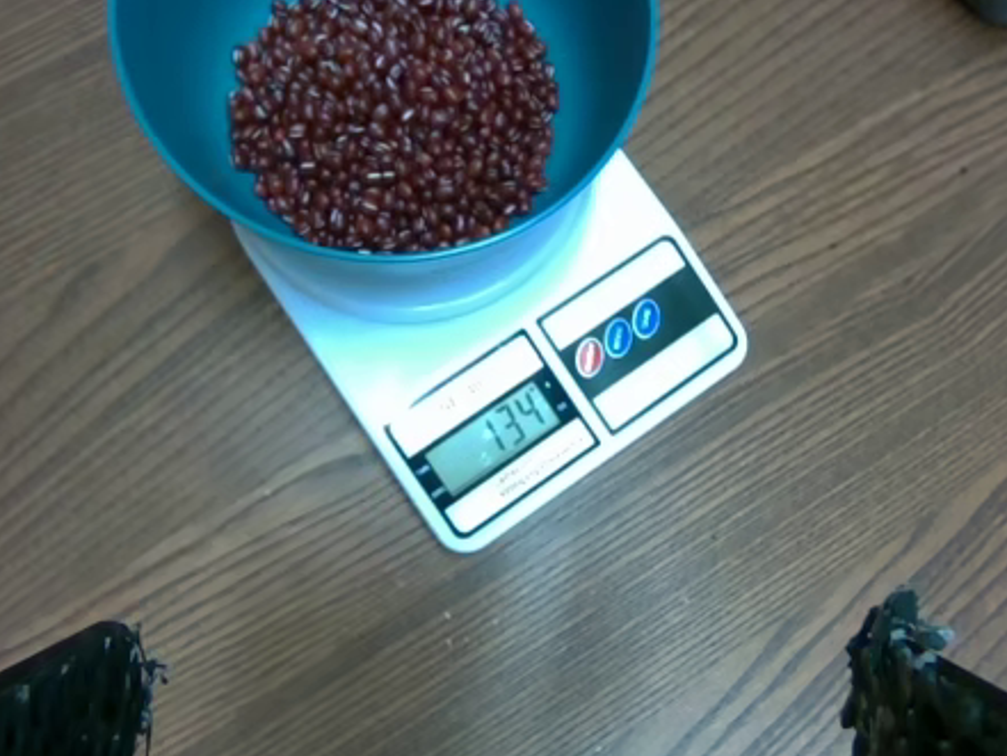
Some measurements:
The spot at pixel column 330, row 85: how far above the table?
Its height is 0.058 metres.

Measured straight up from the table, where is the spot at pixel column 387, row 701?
It's 0.000 metres up.

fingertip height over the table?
The drop is 0.208 metres.

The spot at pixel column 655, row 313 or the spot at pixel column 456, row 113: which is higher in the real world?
The spot at pixel column 456, row 113 is higher.

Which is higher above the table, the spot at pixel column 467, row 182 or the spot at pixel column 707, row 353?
The spot at pixel column 467, row 182 is higher.

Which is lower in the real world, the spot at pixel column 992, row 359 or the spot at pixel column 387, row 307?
It's the spot at pixel column 992, row 359.

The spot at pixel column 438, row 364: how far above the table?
It's 0.023 metres up.

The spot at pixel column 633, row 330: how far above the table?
It's 0.019 metres up.

